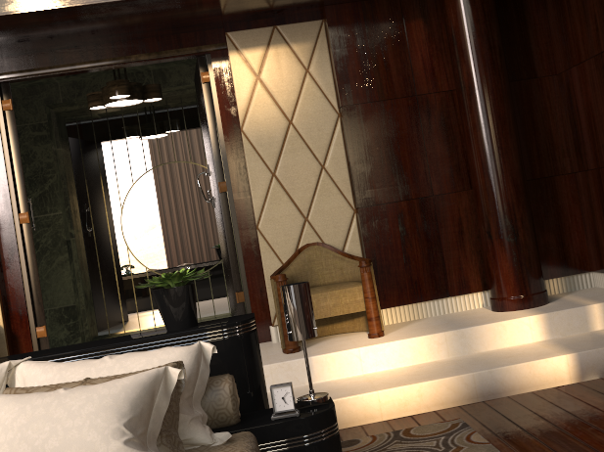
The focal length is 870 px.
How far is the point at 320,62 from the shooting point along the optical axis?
5183mm

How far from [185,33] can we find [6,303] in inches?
75.1

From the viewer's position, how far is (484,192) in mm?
4834

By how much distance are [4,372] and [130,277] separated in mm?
4320

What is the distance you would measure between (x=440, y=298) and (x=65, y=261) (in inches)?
118

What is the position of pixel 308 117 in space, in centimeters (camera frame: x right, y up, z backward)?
(4, 65, -518)

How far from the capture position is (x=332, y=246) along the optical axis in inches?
204

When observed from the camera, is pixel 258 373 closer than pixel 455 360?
Yes

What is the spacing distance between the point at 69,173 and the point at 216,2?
9.06 ft

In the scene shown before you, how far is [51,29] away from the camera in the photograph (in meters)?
4.73

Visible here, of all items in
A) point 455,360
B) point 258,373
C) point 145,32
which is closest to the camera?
point 258,373

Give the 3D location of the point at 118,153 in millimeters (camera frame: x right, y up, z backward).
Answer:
(-1458, 585, -6994)

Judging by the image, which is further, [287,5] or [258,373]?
[287,5]

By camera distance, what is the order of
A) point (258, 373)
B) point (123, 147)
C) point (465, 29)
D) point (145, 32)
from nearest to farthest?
point (258, 373)
point (465, 29)
point (145, 32)
point (123, 147)

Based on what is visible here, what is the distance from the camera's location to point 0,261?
5.17 meters

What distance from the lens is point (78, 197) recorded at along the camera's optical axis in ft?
22.9

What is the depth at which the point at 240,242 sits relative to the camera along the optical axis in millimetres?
5295

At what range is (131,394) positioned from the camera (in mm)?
2254

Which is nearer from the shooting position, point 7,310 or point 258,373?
point 258,373

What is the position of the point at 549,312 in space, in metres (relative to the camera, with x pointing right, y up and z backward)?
(1.30, -0.45, -4.52)

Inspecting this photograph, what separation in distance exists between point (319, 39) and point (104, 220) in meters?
2.68

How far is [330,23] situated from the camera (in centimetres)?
510

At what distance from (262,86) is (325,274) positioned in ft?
3.87
